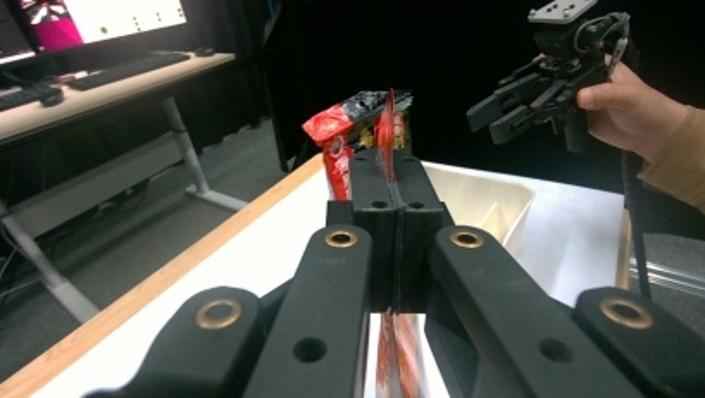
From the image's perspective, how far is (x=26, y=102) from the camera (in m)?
1.194

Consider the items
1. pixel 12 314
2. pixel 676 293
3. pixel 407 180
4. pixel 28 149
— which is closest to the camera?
pixel 407 180

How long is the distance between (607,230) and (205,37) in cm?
239.4

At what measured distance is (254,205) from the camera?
0.700 meters

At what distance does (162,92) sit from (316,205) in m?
0.864

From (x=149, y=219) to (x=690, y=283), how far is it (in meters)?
2.300

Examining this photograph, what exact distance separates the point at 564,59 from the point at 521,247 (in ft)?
0.784

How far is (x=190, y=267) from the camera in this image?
0.564 metres

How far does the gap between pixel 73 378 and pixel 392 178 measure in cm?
49.0

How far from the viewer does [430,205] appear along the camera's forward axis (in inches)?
3.45

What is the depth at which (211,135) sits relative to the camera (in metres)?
2.553

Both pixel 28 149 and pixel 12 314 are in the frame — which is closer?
pixel 28 149

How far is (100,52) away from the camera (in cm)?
172.4

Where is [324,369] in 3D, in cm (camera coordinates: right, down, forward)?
(-0.3, 2.2, 4.7)

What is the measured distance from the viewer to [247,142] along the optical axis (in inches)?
103.19

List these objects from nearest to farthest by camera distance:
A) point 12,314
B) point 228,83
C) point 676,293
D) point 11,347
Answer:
point 676,293 → point 11,347 → point 12,314 → point 228,83

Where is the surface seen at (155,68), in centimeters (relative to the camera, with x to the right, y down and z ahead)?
(-76.7, -51.2, 145.1)

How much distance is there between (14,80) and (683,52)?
208.2cm

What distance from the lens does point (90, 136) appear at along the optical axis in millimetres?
1880

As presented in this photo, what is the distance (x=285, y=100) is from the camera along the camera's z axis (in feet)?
5.317

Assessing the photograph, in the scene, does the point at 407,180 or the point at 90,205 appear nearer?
the point at 407,180

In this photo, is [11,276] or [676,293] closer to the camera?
[676,293]

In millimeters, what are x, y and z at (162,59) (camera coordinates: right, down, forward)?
(-771, -568, 1511)
